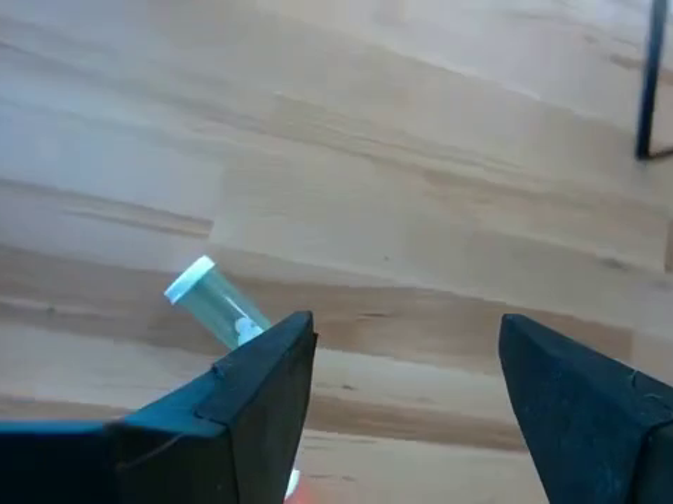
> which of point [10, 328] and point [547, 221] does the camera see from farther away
Point [547, 221].
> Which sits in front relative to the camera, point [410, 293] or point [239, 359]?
Point [239, 359].
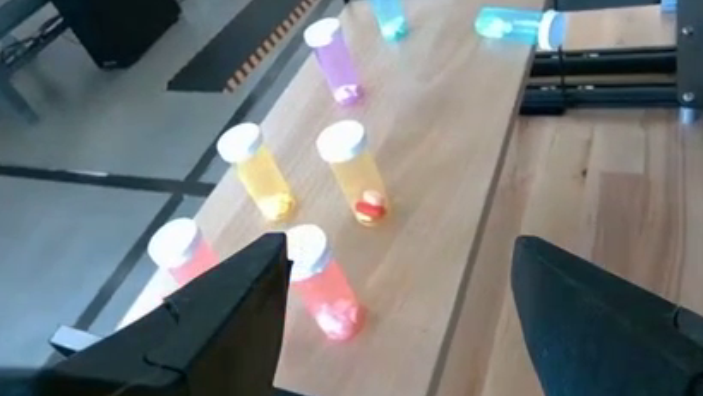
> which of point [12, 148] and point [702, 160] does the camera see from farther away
Point [12, 148].
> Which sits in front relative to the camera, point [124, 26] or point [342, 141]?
Point [342, 141].
